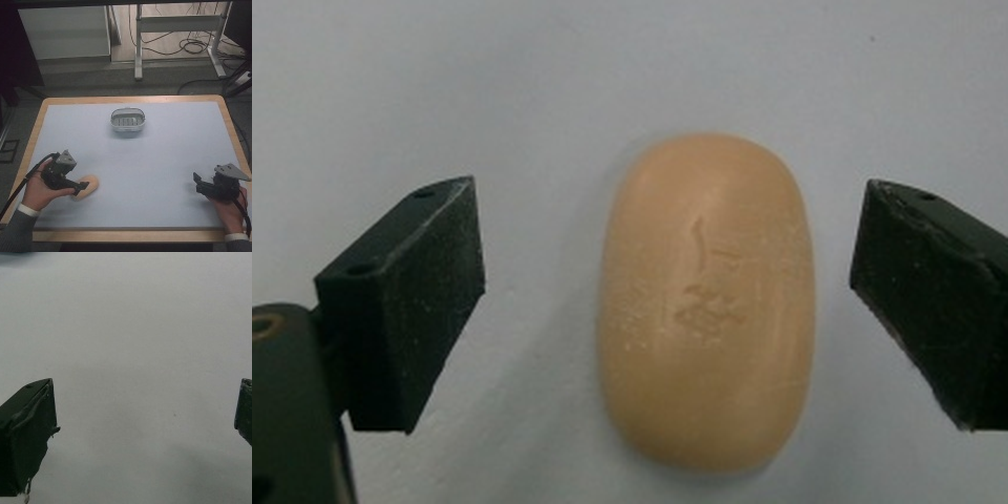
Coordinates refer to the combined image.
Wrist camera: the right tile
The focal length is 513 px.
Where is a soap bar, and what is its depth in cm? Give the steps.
Pixel: (707, 297)
Endpoints: (705, 132), (705, 472)
Span in pixels = 472 - 132 = 340 px
Actual span: about 9.2 cm
Depth = focal length * actual span / span in pixels = 513 * 9.2 / 340 = 13.9 cm
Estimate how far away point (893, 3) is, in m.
0.186
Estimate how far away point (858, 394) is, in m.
0.148
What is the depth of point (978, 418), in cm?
7.5
